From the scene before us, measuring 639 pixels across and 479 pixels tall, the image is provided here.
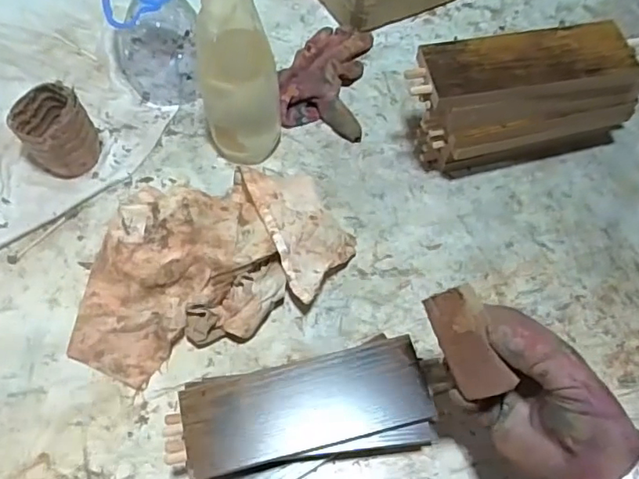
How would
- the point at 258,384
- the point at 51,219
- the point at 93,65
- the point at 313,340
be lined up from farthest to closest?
the point at 93,65 > the point at 51,219 > the point at 313,340 > the point at 258,384

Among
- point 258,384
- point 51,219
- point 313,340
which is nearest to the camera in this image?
point 258,384

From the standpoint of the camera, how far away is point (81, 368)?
46.9 centimetres

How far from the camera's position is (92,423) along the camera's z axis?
0.446 metres

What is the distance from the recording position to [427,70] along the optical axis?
1.599ft

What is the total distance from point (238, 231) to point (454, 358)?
23.9cm

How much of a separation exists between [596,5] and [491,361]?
0.607 m

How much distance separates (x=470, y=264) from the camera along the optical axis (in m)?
0.529

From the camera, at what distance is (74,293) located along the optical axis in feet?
1.655

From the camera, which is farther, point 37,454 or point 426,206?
point 426,206

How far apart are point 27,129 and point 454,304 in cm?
45.8

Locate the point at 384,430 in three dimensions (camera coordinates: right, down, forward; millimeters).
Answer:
(51, 150, 421)

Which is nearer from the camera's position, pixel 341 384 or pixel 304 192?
pixel 341 384

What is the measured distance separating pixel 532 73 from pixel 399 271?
21.2 centimetres

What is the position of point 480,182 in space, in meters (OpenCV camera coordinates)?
(0.170, -0.060, 0.579)

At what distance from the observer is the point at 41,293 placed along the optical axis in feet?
1.653

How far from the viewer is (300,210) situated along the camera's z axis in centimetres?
49.7

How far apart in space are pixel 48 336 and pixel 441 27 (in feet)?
1.893

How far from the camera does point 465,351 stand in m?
0.334

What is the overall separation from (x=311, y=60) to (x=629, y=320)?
16.71 inches

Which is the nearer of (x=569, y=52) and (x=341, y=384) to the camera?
(x=341, y=384)

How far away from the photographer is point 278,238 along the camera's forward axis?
485 millimetres

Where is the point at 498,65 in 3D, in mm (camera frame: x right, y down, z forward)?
(158, -154, 489)
